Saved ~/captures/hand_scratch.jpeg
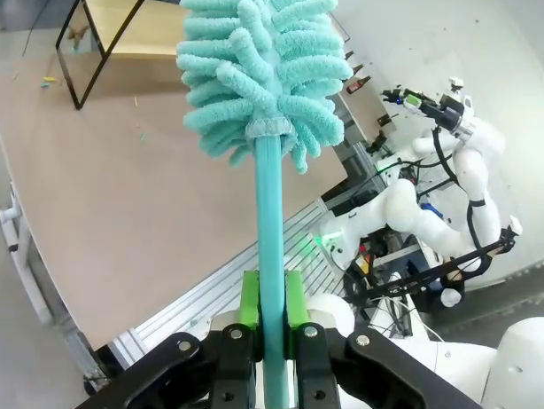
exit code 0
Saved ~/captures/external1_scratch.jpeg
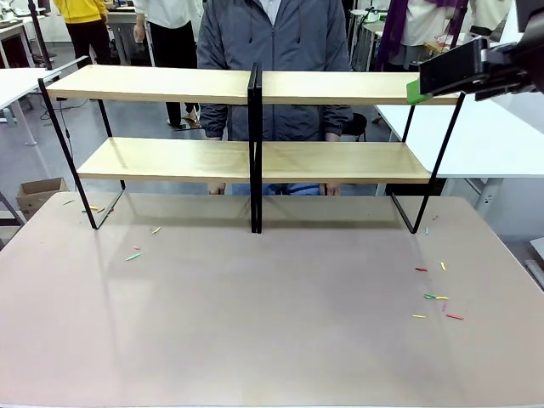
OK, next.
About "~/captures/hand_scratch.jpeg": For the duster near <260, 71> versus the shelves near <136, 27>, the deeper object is the shelves.
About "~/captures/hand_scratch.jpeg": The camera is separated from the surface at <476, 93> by 299 cm.
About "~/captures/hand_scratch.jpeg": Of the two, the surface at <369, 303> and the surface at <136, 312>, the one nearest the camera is the surface at <136, 312>.
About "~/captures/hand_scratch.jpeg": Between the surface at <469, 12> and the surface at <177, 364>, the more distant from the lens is the surface at <469, 12>.
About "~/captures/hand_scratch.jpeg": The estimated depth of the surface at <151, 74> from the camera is 75 cm.
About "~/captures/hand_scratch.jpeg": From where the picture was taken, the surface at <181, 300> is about 73 cm away.
